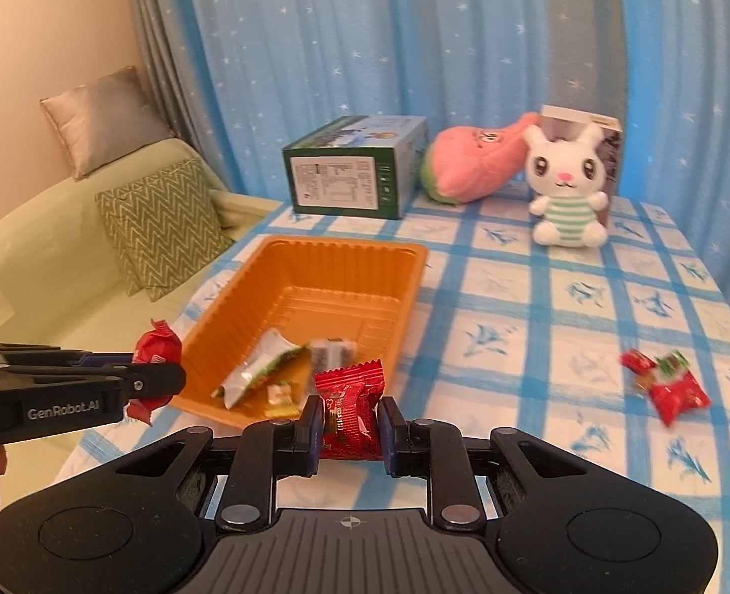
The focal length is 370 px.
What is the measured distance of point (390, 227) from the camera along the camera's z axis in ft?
1.969

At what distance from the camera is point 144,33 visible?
106.2cm

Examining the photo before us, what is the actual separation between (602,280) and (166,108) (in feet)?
5.263

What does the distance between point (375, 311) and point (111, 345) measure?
36.81 inches

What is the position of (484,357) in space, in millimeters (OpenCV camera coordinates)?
(126, 62, 378)

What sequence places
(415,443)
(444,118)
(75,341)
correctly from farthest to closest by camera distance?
(75,341), (444,118), (415,443)

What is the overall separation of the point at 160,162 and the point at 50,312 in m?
0.670

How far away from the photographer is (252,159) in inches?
51.14

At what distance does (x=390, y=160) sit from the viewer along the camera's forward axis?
55.8 cm

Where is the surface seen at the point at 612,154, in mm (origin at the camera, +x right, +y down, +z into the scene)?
(387, -226, 462)

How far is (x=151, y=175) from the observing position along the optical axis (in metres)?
1.114

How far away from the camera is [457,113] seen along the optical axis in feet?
2.621

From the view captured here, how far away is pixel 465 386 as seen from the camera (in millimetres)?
353

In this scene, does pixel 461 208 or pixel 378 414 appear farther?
pixel 461 208

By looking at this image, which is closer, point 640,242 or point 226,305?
point 226,305

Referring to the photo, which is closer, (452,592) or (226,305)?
(452,592)

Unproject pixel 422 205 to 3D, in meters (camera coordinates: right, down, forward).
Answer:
(0.104, -0.164, 0.654)

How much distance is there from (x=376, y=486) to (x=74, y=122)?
4.885 ft

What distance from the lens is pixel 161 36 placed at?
3.394 ft

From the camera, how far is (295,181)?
636 mm

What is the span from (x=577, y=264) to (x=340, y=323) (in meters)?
0.346

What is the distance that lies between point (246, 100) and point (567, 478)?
1.379 m

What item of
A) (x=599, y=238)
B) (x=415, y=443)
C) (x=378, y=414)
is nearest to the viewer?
(x=415, y=443)
